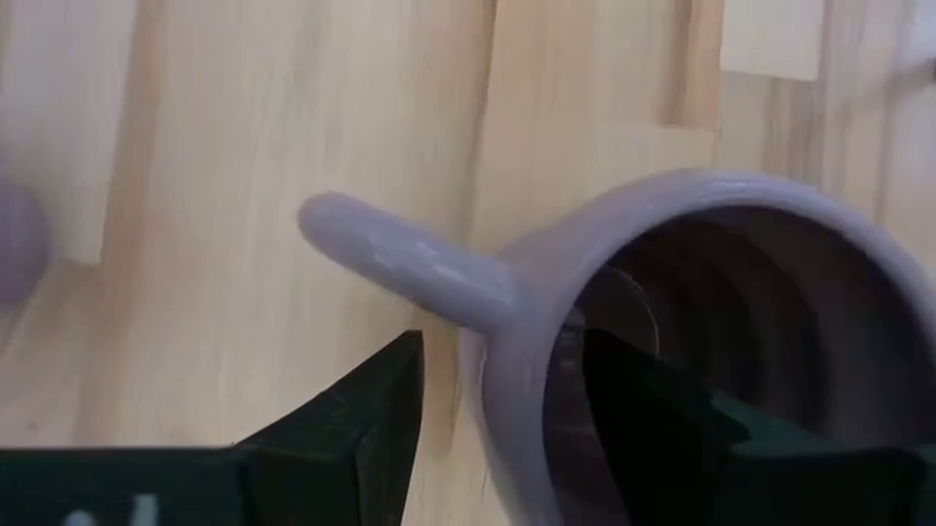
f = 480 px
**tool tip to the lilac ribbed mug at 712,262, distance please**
Around 6.2 cm

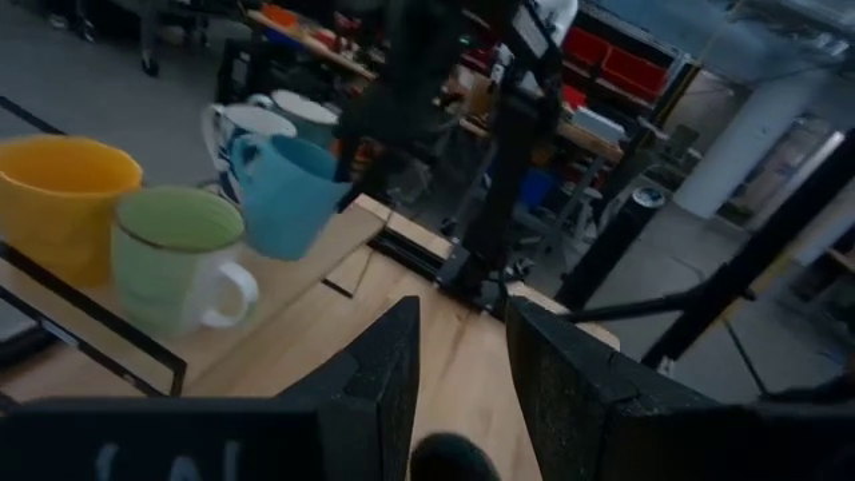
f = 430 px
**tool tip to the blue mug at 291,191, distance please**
Around 30.8 cm

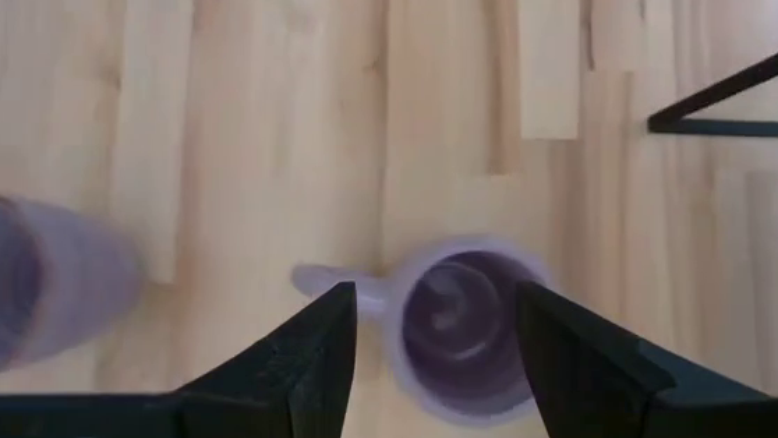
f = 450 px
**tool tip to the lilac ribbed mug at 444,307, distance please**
Around 17.8 cm

